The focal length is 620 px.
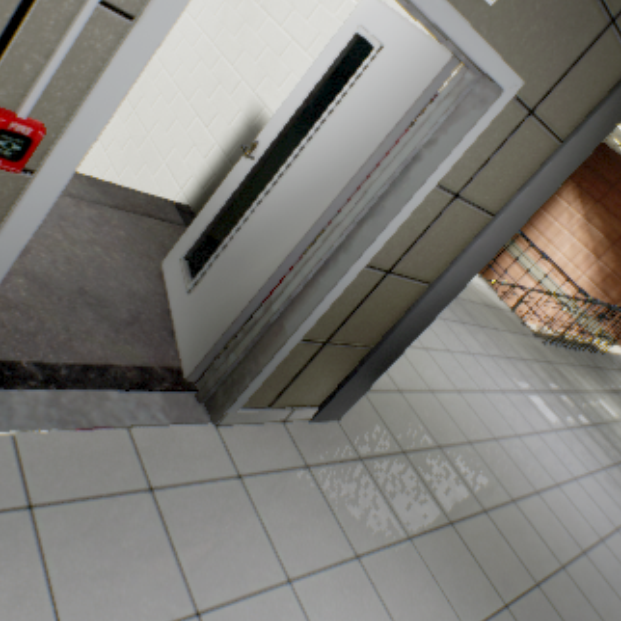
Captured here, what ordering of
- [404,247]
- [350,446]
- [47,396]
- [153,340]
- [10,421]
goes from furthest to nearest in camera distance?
[350,446], [153,340], [404,247], [47,396], [10,421]

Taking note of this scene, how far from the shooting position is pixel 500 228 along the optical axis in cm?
322

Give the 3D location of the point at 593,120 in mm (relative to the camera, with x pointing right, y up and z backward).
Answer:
(1404, 943, -2874)

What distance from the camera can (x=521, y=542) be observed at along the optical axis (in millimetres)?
4384

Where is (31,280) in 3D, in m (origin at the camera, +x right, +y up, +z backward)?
(-1.35, 0.17, -3.11)

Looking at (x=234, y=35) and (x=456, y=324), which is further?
(x=456, y=324)

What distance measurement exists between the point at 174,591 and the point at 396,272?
161 centimetres

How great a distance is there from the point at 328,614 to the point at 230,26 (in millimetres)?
4153

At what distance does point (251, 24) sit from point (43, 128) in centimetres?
361

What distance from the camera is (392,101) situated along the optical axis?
2679 millimetres

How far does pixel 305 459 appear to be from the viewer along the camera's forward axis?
3.51 m

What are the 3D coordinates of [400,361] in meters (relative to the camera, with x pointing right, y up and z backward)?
(0.77, -0.39, -5.28)

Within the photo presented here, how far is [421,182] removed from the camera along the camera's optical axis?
2.58 m

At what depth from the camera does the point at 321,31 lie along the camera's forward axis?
4151mm

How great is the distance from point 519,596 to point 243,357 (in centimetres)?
224

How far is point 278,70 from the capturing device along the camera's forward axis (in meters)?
4.38

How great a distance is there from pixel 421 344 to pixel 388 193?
3391mm

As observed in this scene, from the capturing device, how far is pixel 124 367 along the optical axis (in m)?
3.10

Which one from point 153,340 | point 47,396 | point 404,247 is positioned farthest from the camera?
point 153,340

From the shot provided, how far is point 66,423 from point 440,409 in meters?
3.19

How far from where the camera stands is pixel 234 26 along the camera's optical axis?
477 cm

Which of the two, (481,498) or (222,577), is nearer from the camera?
(222,577)

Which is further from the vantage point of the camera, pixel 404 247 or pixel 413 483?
pixel 413 483
